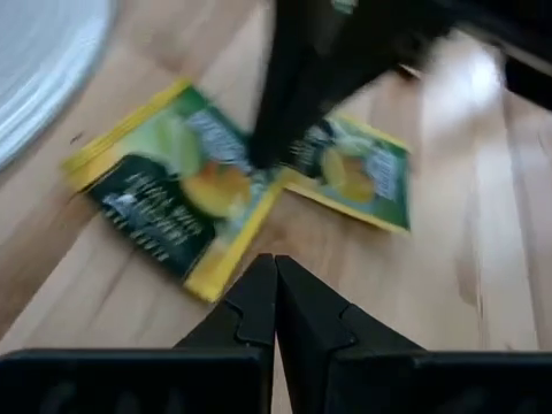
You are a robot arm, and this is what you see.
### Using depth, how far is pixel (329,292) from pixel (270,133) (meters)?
0.081 m

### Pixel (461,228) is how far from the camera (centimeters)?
22.1 cm

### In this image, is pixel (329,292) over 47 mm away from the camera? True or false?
true

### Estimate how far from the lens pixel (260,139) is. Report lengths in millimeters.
148 mm

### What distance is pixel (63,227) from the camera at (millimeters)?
112 mm

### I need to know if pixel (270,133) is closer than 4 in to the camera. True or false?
false

